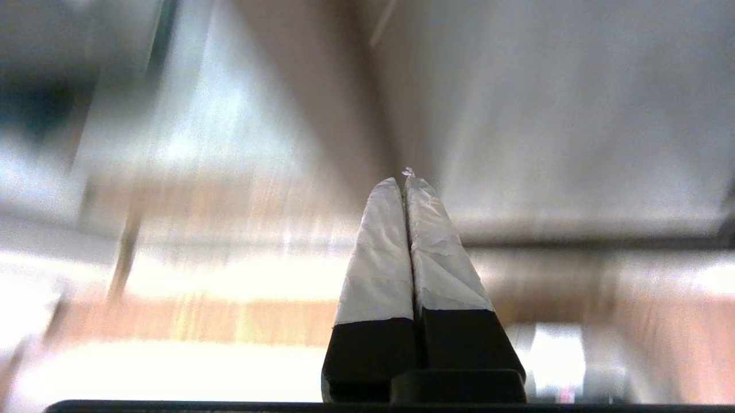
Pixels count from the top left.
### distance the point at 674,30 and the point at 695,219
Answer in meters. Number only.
0.66

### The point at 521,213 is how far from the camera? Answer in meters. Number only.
1.26

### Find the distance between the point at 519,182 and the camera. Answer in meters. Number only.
1.28

